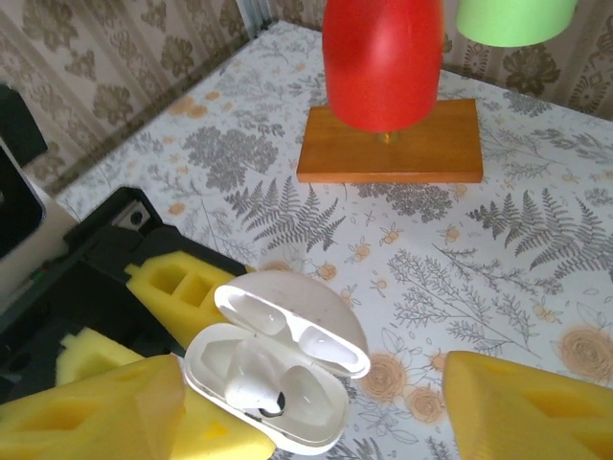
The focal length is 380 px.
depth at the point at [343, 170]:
0.444 m
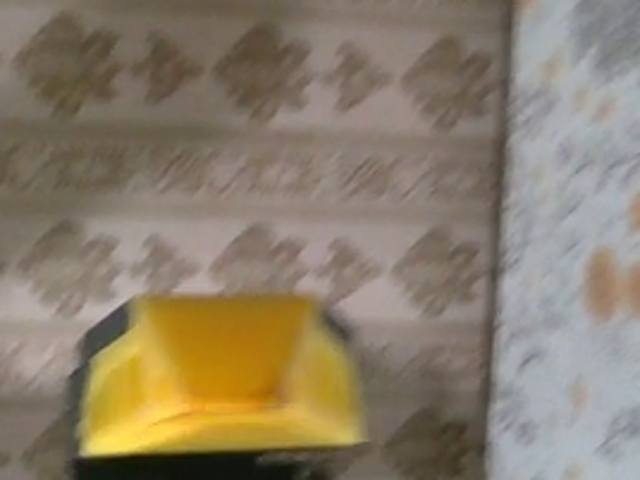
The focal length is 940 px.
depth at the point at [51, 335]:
0.672 m
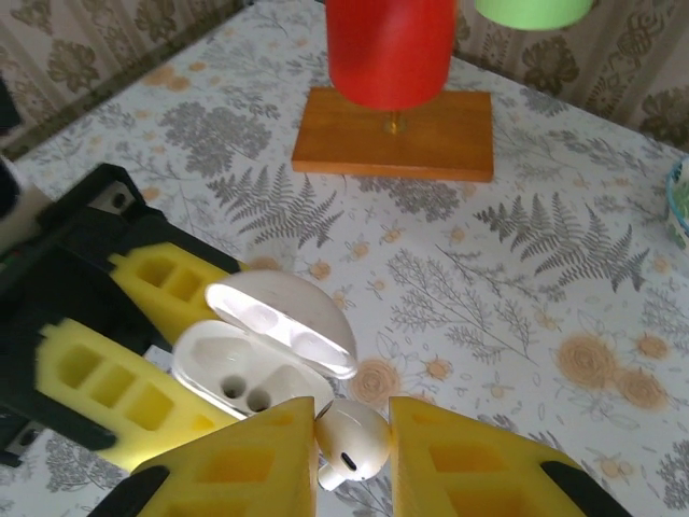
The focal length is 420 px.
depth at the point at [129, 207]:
0.165 m
